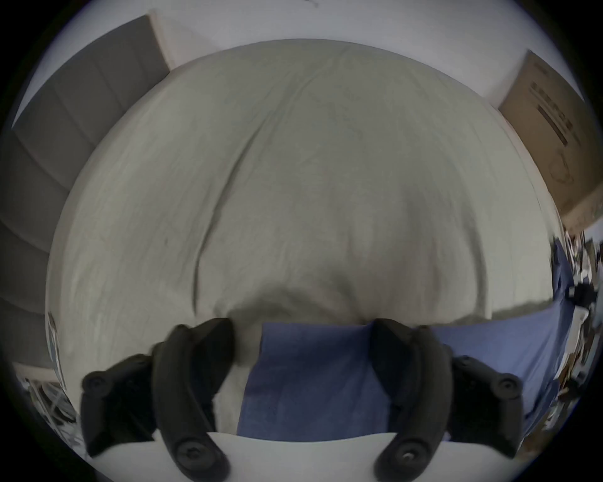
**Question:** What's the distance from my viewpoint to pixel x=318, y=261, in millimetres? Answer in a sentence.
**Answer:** Along the camera's viewing axis, pixel x=318, y=261 is 102 mm out.

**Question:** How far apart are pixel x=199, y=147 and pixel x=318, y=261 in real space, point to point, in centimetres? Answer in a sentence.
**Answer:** The straight-line distance between pixel x=199, y=147 and pixel x=318, y=261 is 15.1 cm.

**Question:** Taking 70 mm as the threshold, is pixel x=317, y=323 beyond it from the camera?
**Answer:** Yes

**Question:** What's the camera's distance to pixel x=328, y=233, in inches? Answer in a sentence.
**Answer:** The depth of pixel x=328, y=233 is 4.2 in.

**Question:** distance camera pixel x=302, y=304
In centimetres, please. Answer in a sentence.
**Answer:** The distance between the lens and pixel x=302, y=304 is 9.5 cm.

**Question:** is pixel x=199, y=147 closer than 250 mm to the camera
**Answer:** Yes

